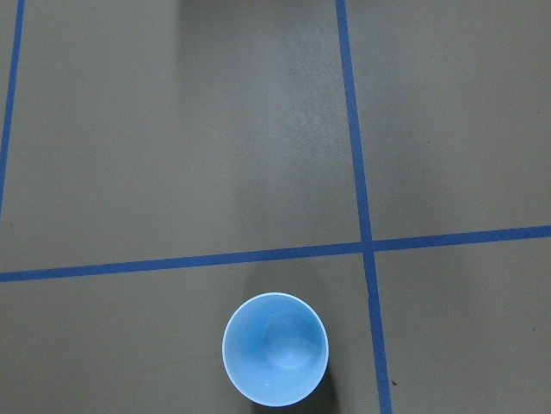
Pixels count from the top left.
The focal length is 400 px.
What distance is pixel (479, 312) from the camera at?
Looks like 34.0 centimeters.

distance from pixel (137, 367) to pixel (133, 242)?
Around 12.1 centimeters, point to point.

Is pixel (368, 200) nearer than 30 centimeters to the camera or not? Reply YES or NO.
NO.

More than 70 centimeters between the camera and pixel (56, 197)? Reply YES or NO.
NO.

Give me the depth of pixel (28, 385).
Roughly 39.3 centimeters from the viewpoint.

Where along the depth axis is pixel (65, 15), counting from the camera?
Roughly 48.6 centimeters from the viewpoint.

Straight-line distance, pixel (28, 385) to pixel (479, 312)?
Roughly 43.3 centimeters.

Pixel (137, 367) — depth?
Estimated at 37.9 centimeters.

